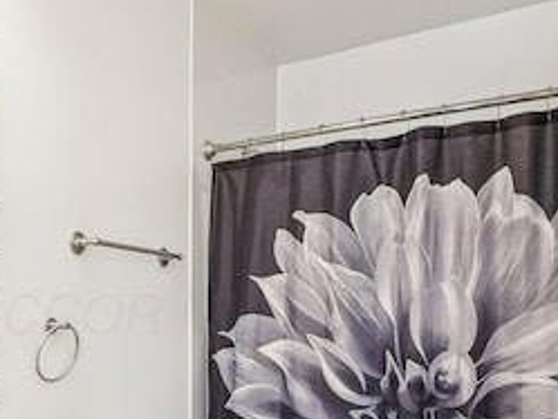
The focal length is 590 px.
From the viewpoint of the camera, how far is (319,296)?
1.90 metres

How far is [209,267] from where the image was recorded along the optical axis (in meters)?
2.10

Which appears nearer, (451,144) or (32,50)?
(32,50)

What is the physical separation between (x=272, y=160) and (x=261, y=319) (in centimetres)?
54

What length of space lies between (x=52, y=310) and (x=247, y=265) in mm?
769

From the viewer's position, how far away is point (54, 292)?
1440mm

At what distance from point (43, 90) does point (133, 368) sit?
0.86 m

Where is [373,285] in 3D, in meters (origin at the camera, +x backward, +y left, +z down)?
(-1.85, -0.26, 0.24)

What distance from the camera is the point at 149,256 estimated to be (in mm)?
1879

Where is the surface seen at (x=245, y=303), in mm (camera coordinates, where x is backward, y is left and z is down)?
(-2001, 126, 326)

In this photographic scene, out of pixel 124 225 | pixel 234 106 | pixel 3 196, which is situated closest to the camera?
pixel 3 196

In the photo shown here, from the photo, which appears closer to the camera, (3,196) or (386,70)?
(3,196)

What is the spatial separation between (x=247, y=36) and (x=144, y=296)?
1.29m

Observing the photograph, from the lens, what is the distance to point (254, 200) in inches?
81.3

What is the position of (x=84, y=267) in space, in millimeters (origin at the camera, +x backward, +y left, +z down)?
(-1559, 548, 159)

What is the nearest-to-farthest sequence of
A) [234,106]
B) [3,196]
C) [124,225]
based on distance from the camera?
[3,196] < [124,225] < [234,106]

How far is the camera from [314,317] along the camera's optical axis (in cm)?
189

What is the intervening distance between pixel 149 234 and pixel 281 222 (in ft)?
1.44

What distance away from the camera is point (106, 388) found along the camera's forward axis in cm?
160

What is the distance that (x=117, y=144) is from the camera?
70.0 inches

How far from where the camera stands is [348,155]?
1978 mm

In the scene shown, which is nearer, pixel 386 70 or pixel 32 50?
pixel 32 50

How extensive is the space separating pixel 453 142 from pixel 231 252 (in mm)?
740
